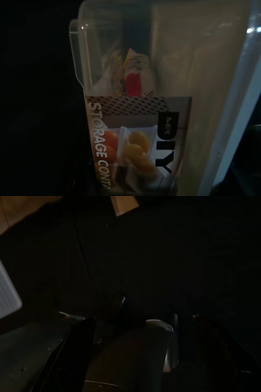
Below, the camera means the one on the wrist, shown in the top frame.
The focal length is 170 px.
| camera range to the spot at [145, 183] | 6.8 cm. |
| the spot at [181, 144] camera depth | 6.4 cm. |
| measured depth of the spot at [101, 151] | 6.6 cm. |
